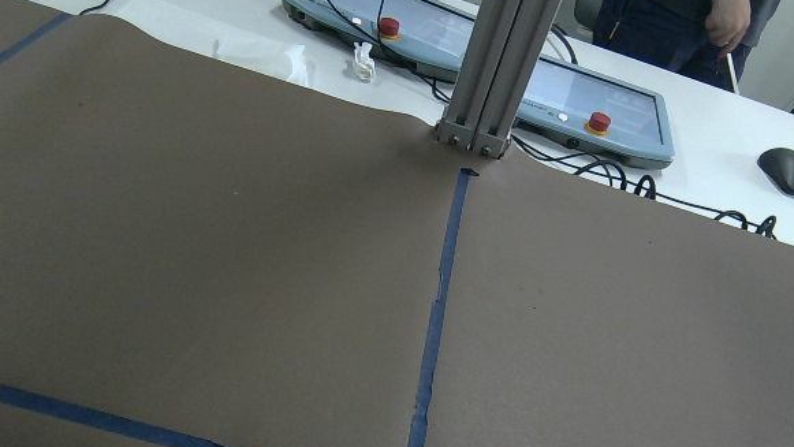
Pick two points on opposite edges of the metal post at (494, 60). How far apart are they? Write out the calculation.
Actual size ≈ 5.9 cm
Endpoints: (466, 50), (530, 74)
Apparent size = √((530 − 466)² + (74 − 50)²) = 68 px
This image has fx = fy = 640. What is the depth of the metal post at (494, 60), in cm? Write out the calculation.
Depth = focal length × actual size / apparent size = 640 × 5.9 / 68 = 55.5 cm
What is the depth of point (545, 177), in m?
0.629
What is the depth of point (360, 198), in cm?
52.6
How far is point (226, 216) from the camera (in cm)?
46.7
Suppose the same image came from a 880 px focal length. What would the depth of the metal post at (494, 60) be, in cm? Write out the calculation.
Depth = focal length × actual size / apparent size = 880 × 5.9 / 68 = 76.4 cm
